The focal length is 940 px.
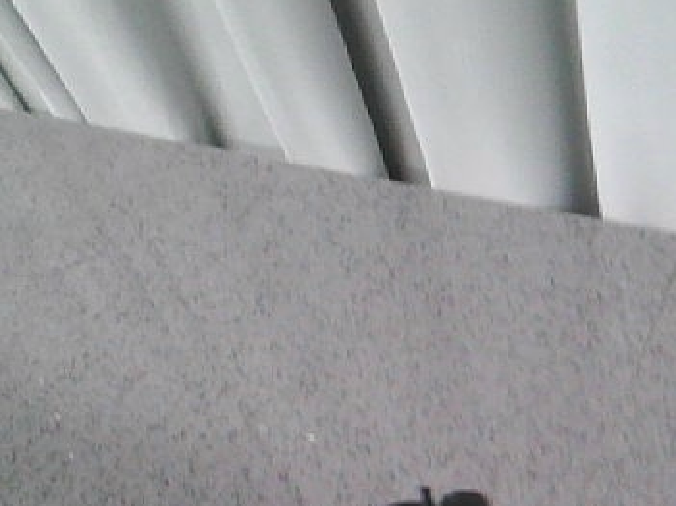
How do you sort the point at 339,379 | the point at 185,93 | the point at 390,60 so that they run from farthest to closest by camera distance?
the point at 185,93, the point at 390,60, the point at 339,379

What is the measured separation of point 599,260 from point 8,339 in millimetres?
382

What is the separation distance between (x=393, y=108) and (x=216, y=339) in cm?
19.6

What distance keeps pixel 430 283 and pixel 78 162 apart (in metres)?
0.328

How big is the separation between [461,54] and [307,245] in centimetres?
16.1

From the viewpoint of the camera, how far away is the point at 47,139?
0.797 meters

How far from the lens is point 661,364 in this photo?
0.487 m

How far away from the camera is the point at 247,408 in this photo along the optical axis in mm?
544

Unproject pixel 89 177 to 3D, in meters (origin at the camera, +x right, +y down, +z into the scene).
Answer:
(-0.186, -0.055, 0.745)

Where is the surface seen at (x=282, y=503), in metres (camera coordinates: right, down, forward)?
(-0.029, 0.131, 0.492)

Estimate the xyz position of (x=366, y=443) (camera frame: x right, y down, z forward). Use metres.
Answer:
(0.015, 0.103, 0.505)

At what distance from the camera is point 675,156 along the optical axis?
0.527 metres

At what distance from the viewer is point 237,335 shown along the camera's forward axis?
0.588m

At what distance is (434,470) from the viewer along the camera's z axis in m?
0.481

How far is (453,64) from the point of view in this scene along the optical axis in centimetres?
56.3

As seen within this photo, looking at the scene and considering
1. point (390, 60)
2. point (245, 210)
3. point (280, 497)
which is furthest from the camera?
point (245, 210)

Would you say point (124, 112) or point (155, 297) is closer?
point (155, 297)

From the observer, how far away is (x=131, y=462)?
1.770 ft

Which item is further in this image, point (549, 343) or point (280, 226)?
point (280, 226)

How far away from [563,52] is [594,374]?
0.623ft

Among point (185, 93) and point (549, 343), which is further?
point (185, 93)

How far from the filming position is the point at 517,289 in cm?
55.2

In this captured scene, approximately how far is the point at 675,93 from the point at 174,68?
15.07 inches
